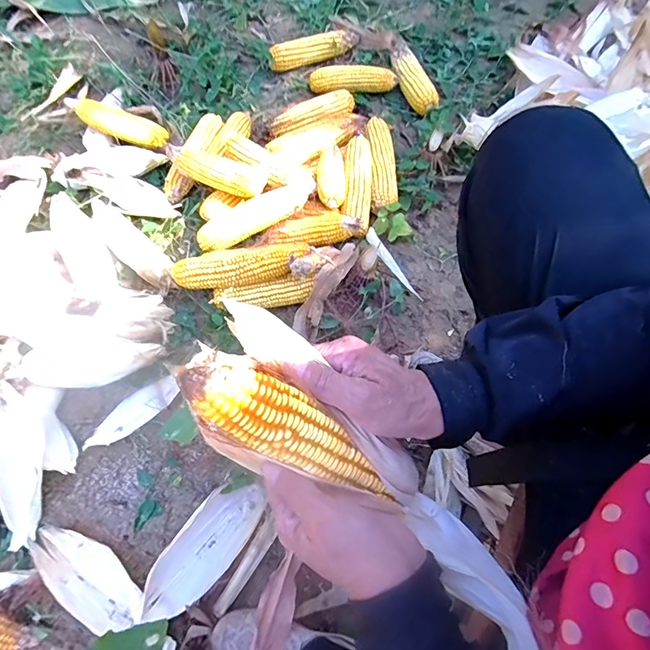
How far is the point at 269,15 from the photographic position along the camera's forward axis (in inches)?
40.55

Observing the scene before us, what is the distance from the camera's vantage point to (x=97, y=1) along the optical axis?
1.06 m

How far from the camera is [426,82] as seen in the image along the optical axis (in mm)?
878

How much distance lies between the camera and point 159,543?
0.60 metres

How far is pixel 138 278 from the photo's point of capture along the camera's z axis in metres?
0.76

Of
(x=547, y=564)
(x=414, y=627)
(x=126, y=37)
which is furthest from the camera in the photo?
(x=126, y=37)

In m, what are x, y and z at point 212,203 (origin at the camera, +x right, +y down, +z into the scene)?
(-0.203, -0.218, 0.762)

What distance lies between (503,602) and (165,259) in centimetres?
69.1

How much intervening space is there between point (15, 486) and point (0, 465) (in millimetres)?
35

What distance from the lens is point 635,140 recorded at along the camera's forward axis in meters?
0.67

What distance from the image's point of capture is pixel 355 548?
0.25 meters

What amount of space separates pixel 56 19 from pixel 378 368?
50.02 inches

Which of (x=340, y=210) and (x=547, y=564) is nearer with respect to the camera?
(x=547, y=564)

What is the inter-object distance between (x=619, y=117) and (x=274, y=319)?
697 mm

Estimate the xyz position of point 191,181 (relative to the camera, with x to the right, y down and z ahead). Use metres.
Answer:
(-0.245, -0.263, 0.780)

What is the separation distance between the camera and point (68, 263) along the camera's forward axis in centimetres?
72.7

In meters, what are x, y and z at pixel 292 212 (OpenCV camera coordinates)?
(-0.055, -0.192, 0.720)

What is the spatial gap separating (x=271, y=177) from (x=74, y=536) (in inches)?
24.53

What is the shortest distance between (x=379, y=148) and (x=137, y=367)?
57.0cm

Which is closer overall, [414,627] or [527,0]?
[414,627]

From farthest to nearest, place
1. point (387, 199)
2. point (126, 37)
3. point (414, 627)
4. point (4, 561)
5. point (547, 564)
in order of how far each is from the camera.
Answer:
point (126, 37) > point (387, 199) > point (4, 561) > point (547, 564) > point (414, 627)

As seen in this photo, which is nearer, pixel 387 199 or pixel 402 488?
pixel 402 488

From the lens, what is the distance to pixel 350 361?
28.8 centimetres
